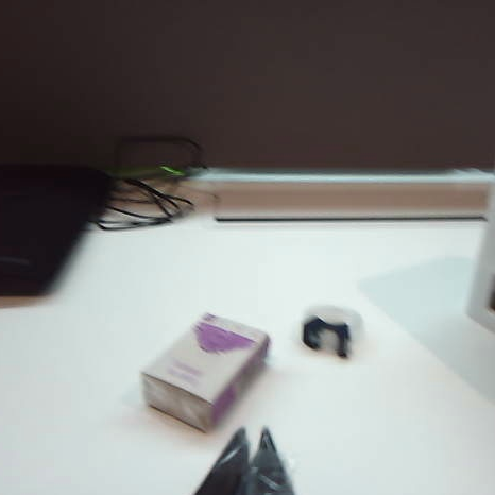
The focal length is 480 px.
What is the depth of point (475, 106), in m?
0.657
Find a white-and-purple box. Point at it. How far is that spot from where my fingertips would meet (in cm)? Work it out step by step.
Where the fingertips would meet: pixel (254, 449), depth: about 9.5 cm
White-and-purple box: pixel (193, 382), depth: about 29.2 cm
Ahead = object depth - fingertip depth = 29.2 - 9.5 = 19.7 cm
Right of the fingertips: about -5.6 cm
Down from the fingertips: about 3.9 cm
Distance = sqrt(ahead^2 + right^2 + down^2) = sqrt(19.7^2 + (-5.6)^2 + 3.9^2) = 20.8 cm
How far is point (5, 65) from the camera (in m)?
0.580
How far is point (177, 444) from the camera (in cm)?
28.6
